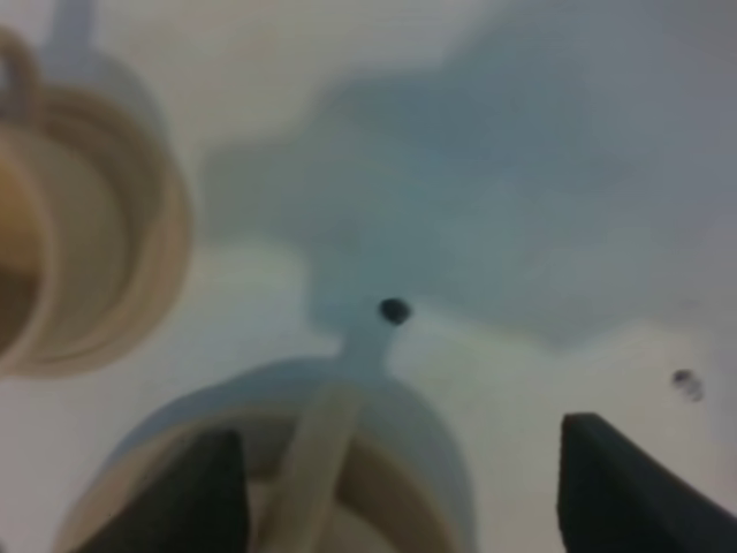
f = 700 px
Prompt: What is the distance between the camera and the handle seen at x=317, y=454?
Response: 16.8 centimetres

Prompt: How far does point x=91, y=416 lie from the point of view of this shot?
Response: 18.4 centimetres

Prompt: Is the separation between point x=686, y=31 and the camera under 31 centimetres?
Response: yes

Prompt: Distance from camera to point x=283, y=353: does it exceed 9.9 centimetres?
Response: yes

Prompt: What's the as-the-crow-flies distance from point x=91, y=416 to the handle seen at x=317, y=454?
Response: 6.2 centimetres

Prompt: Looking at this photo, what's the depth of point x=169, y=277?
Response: 17.9 centimetres

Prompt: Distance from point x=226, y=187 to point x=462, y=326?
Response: 7.0 centimetres

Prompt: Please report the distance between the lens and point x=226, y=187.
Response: 17.8 centimetres

